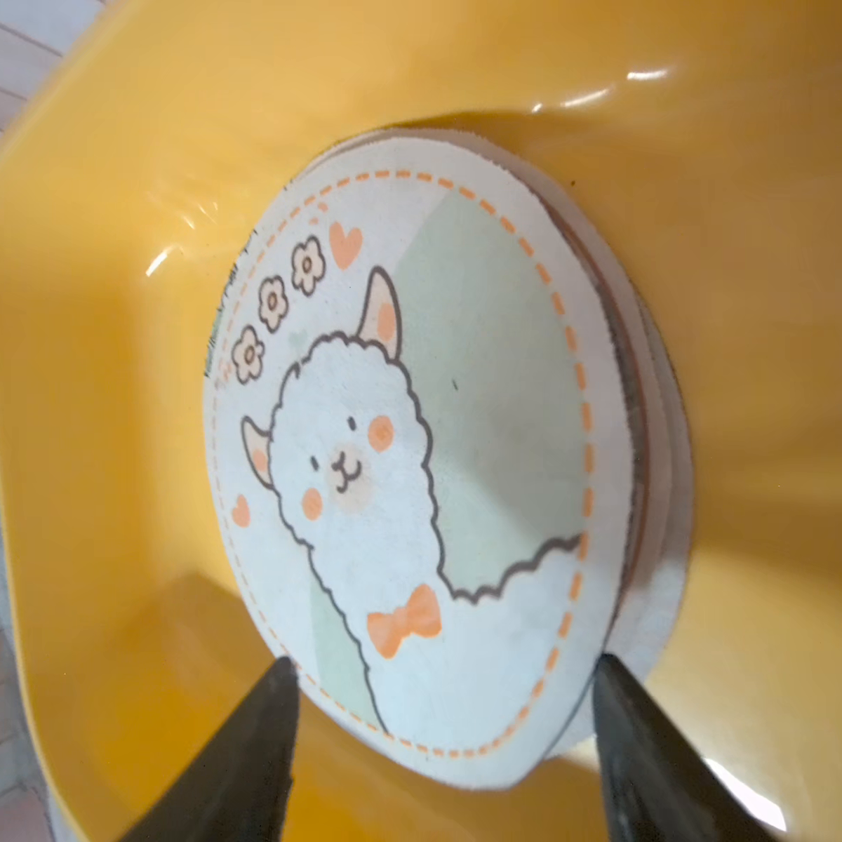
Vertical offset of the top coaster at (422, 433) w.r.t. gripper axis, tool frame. 2.5 centimetres up.
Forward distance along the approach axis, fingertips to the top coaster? 5.2 centimetres.
